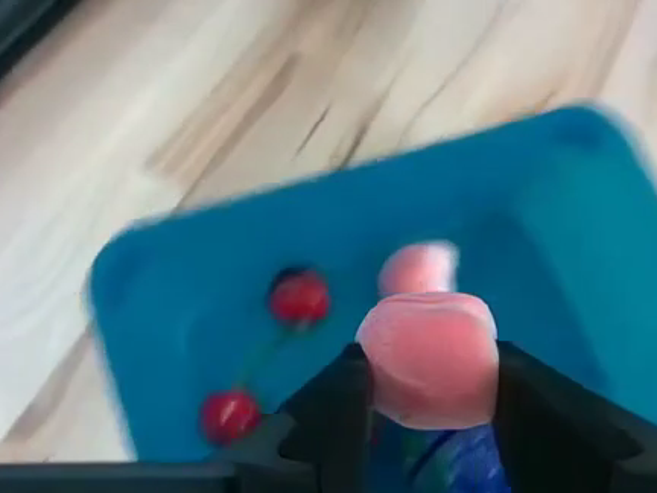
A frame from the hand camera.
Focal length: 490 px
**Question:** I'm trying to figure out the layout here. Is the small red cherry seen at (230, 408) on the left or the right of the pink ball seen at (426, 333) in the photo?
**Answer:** left

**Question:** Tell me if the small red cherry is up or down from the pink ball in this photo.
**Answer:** down

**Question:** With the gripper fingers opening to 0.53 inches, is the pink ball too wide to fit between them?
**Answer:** Yes

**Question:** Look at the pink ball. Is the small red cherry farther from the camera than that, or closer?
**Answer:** farther

